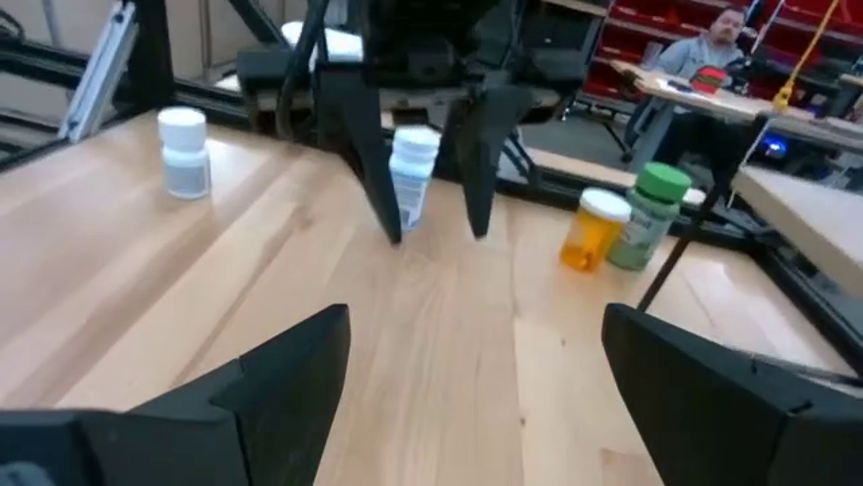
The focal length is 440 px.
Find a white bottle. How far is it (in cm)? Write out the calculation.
Position in the image: (184, 153)
Endpoints: (180, 106), (188, 199)
Size in the image = √((188 − 180)² + (199 − 106)²) = 93 px
Real size ≈ 7.5 cm
Distance = focal length × real size / size in the image = 440 × 7.5 / 93 = 35.5 cm
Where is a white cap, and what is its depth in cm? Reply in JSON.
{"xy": [181, 120], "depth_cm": 33.5}
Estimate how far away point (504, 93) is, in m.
0.229
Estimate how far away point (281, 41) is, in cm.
44.4
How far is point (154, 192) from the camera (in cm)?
36.6
